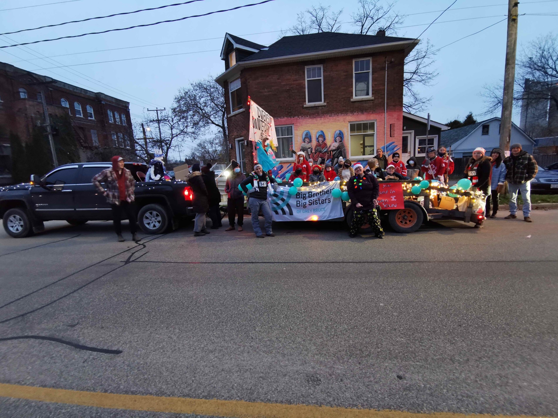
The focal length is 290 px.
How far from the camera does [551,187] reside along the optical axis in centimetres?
1045

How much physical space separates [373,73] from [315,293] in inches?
560

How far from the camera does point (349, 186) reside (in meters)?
6.25

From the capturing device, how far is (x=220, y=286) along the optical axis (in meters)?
4.05

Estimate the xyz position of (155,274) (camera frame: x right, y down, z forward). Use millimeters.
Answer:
(-1984, 1054, 4617)

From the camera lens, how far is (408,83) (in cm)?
2400

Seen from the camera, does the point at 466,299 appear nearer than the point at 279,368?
No

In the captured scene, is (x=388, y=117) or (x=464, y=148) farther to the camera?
(x=464, y=148)

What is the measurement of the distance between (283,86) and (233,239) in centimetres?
1146

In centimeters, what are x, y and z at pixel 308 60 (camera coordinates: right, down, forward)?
(151, -772, 1496)

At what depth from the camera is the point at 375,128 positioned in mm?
15133

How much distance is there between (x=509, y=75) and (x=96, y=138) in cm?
4277

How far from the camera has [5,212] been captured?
26.0 ft

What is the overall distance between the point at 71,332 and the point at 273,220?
4838 millimetres

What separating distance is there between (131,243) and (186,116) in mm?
30448

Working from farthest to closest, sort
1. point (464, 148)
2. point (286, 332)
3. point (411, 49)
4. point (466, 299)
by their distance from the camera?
point (464, 148)
point (411, 49)
point (466, 299)
point (286, 332)

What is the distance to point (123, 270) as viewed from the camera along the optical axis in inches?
192

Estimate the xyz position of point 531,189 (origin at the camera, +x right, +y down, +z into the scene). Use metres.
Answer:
(9.63, -0.75, 11.00)

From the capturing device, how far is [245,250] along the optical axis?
5.73m

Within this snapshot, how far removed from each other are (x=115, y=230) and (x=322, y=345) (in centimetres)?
610

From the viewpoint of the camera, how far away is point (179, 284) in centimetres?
420

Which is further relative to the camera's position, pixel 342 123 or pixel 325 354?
pixel 342 123

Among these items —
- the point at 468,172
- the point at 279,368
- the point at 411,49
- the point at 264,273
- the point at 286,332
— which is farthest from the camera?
the point at 411,49
